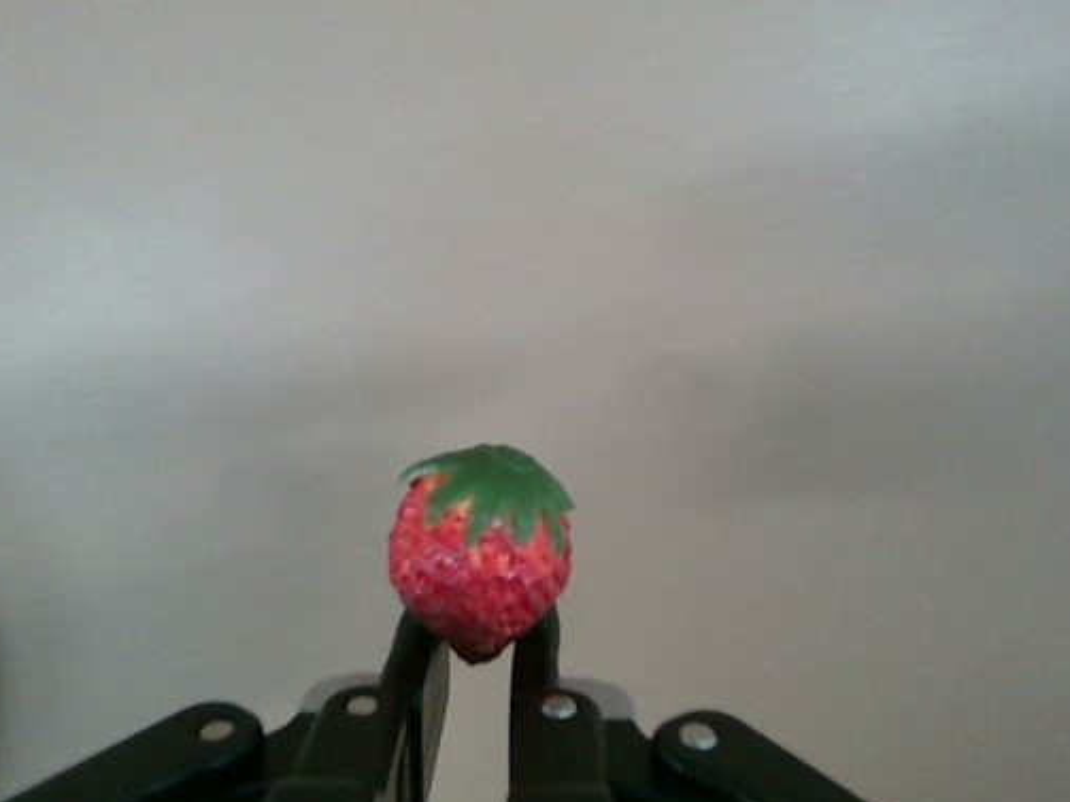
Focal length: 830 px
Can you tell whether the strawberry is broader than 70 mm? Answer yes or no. no
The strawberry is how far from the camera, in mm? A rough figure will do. 132 mm
